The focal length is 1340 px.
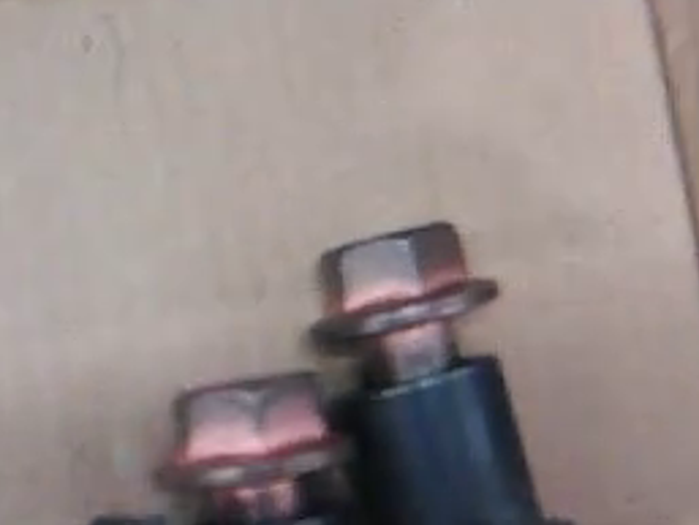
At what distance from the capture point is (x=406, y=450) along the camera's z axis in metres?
0.127

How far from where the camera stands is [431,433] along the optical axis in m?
0.127

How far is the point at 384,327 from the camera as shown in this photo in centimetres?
12.9

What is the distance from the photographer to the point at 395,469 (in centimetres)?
12.8

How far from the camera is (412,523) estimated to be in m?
0.127
